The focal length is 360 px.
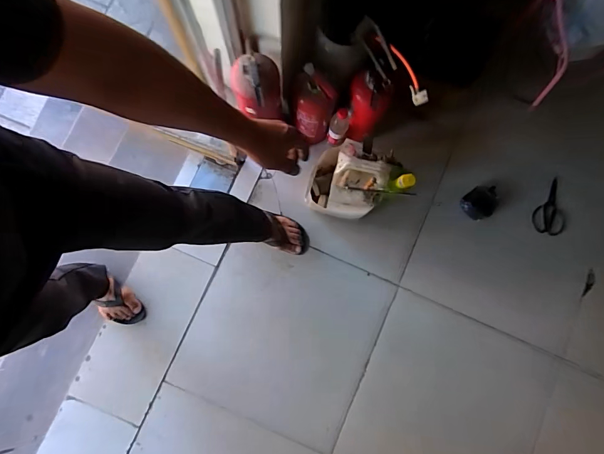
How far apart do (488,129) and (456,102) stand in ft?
0.489

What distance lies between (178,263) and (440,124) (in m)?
1.038

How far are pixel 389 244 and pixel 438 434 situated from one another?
2.127 ft

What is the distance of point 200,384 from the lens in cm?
121.9

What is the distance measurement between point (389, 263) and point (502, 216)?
45.3 centimetres

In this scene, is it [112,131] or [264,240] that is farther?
[112,131]

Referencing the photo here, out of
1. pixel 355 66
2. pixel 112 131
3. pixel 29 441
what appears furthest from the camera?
pixel 112 131

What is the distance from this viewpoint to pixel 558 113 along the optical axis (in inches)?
52.64

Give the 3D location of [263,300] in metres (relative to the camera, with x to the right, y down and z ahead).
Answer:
(-0.135, 0.256, 1.278)

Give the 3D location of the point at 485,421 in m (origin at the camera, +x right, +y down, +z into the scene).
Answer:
(0.611, 0.646, 1.212)

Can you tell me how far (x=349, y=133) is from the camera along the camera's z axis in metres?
1.183

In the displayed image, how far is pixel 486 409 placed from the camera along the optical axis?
3.999 ft

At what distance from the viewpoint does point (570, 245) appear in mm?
1266

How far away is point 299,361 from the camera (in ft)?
4.218

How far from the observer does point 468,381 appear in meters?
1.249

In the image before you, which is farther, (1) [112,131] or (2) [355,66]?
(1) [112,131]

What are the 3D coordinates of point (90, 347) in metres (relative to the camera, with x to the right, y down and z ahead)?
(-0.689, 0.391, 1.188)

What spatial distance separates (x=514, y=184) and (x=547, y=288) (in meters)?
0.379

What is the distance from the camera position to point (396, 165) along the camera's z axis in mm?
1021

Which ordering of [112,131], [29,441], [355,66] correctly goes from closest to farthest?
[355,66]
[29,441]
[112,131]

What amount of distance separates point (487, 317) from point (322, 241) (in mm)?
624

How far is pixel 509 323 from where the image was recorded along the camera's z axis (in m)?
1.260

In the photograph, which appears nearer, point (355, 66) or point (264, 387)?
point (355, 66)
